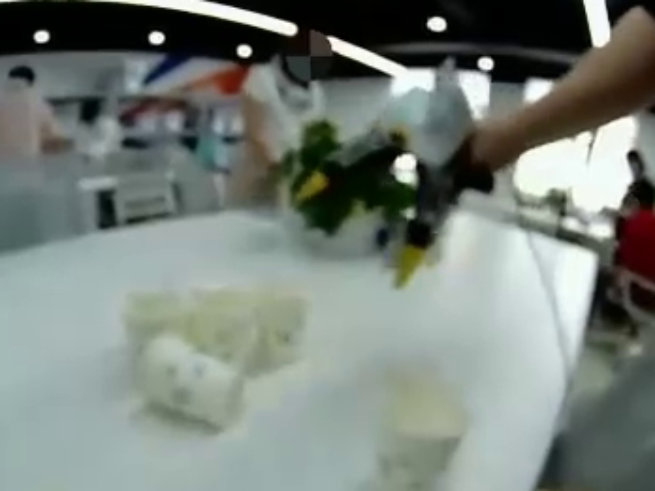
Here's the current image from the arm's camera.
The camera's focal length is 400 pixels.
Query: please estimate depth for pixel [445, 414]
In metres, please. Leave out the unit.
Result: 0.252
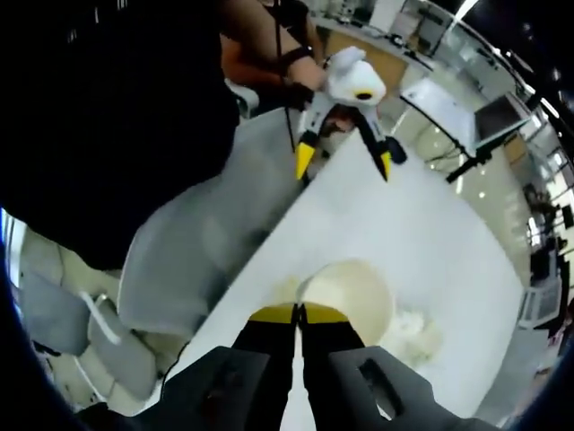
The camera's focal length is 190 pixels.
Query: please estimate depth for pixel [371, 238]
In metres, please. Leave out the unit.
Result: 0.380
